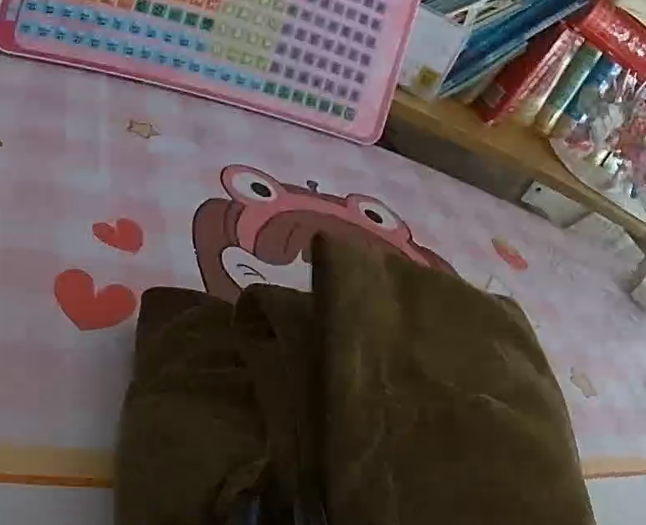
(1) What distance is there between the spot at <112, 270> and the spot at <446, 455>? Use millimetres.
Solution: I get 159 millimetres.
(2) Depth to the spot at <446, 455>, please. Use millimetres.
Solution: Maybe 171 millimetres.
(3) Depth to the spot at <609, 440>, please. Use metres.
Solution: Around 0.361 metres.
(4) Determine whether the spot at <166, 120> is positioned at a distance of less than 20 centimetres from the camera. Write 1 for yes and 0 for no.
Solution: 0
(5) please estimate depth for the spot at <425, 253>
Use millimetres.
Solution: 419 millimetres.
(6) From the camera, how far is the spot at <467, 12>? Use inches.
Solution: The depth is 22.5 inches.
